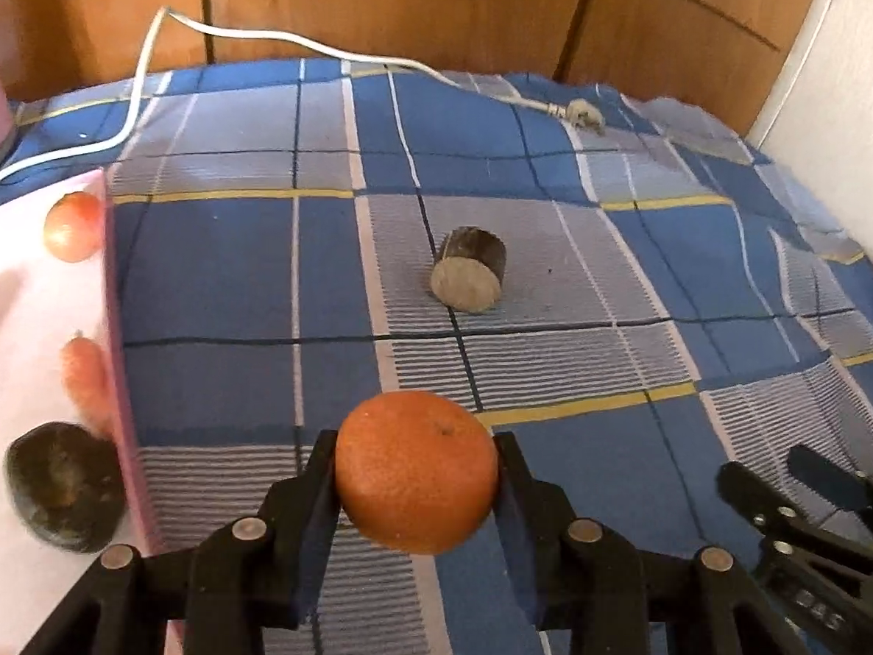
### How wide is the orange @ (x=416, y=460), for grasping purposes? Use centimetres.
3.6 centimeters

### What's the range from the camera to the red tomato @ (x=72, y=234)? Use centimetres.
17.8 centimeters

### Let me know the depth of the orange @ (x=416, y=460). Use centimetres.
8.9 centimeters

